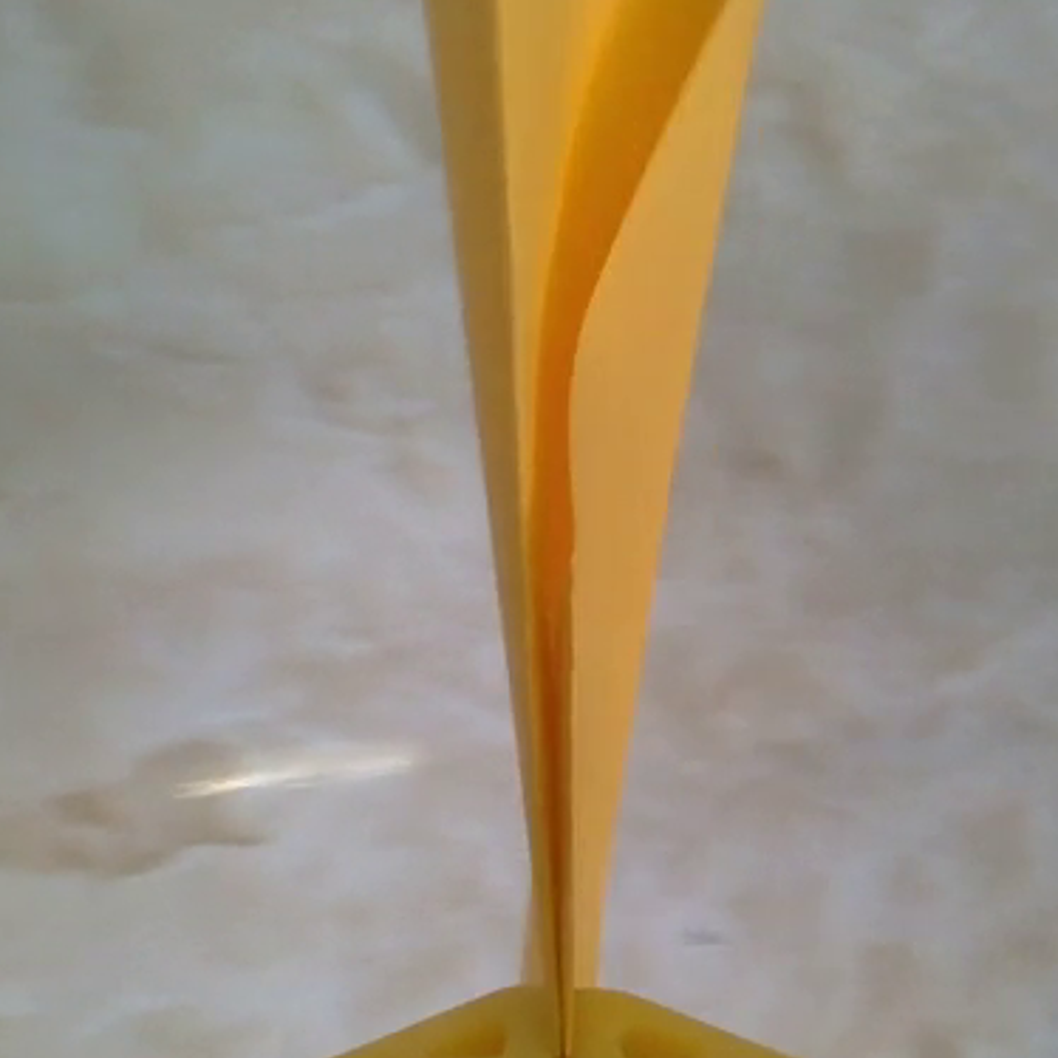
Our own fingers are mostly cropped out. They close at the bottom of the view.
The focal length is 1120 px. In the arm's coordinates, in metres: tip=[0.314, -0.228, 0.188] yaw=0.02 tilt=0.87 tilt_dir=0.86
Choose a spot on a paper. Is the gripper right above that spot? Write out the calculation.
Paper: pixel (586, 60)
Going straight down, the gripper lands at: (45, 901)
Offset right in the image ≈ -0.017 m (as if seen from straight overhead; perspective puts the point's pixel right of the landing spot)
Offset up in the image ≈ 0.070 m
Image right, in the arm's axes = (cos(yaw), sin(yaw)) = (cos(0.02), sin(0.02)) = (1.000, 0.020)
Image up, in the arm's axes = (-sin(yaw), cos(yaw)) = (-0.020, 1.000)
Move = offset right * image right + offset up * image up = -0.017 * (1.000, 0.020) + 0.070 * (-0.020, 1.000) = (-0.018, 0.070) m
Target = tip + move = (0.314, -0.228) + (-0.018, 0.070) = (0.296, -0.158) m
Distance to move = sqrt((-0.018)^2 + 0.070^2) = 0.072 m
Lined up (within 0.02 m)? 0.072 >= 0.02, so no
